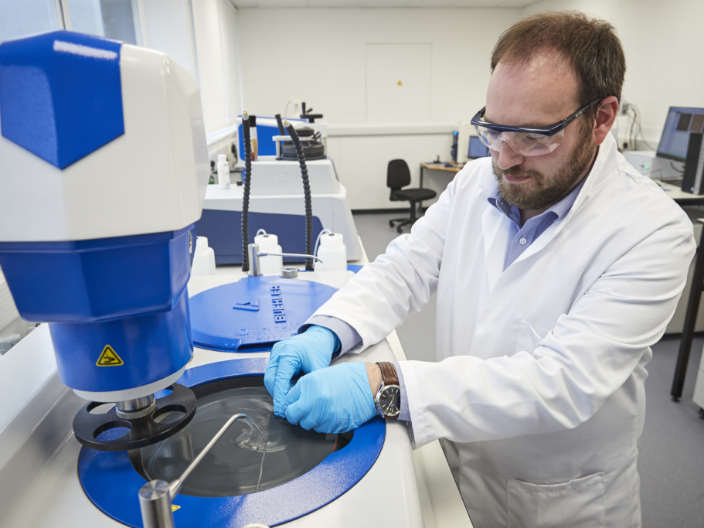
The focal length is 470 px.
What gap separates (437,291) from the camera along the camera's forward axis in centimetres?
124

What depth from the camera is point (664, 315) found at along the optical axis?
83 centimetres

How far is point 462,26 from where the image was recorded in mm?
6519

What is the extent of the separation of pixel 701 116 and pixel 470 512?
374 cm

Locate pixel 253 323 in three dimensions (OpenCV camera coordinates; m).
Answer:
(-0.20, 0.12, 0.96)

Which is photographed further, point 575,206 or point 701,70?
point 701,70

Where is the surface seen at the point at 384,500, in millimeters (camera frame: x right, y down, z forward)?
(37, 265, 531)

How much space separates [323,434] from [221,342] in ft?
0.89

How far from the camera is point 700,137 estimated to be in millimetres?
3074

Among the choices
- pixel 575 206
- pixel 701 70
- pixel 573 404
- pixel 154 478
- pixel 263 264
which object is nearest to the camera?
pixel 154 478

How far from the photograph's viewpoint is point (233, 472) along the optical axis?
63cm

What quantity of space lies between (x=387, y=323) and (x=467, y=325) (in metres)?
0.22

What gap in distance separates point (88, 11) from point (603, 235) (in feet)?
9.85

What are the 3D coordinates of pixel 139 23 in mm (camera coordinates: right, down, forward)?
(-1510, -1708, 3373)

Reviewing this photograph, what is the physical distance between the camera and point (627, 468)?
1.01 m

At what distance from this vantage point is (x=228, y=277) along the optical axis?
1229 millimetres

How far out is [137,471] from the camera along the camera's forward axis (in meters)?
0.62

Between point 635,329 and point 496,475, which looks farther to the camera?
point 496,475

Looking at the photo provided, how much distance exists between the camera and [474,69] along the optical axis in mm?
6678

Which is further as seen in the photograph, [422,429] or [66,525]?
[422,429]

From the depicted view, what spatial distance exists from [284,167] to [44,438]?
1.29 metres

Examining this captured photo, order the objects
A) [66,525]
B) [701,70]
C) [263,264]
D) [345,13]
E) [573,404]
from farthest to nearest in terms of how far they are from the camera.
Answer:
[345,13], [701,70], [263,264], [573,404], [66,525]

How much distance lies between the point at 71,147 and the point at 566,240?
86 centimetres
